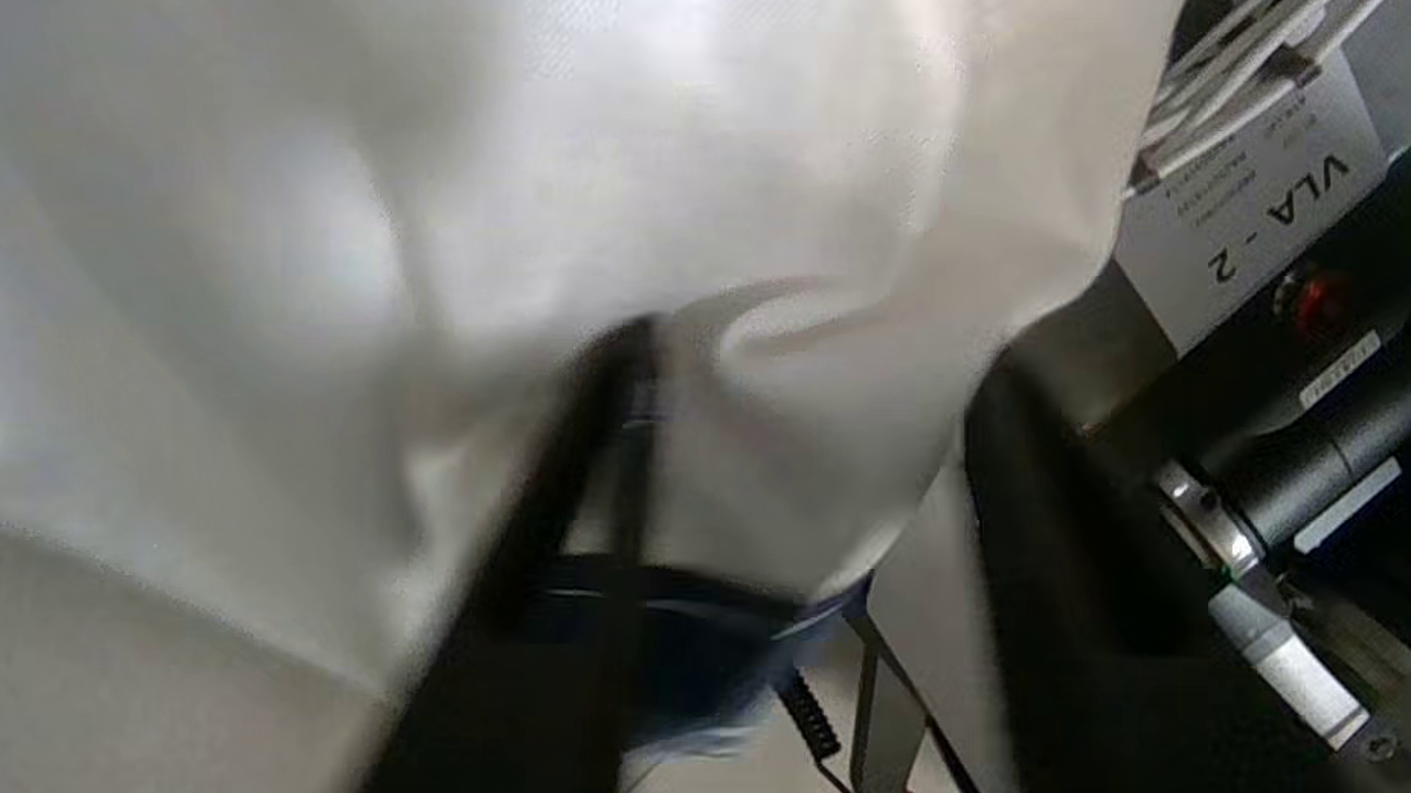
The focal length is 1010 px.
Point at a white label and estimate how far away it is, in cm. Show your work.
Pixel: (1256, 217)
Edges: (1136, 290), (1371, 123)
Apparent size = sqrt((1371 - 1136)^2 + (290 - 123)^2) = 288 px
True size: about 9.9 cm
Depth = focal length * true size / apparent size = 1010 * 9.9 / 288 = 34.7 cm
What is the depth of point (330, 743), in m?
0.639
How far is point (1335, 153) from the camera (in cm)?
35.2
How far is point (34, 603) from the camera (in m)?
0.546
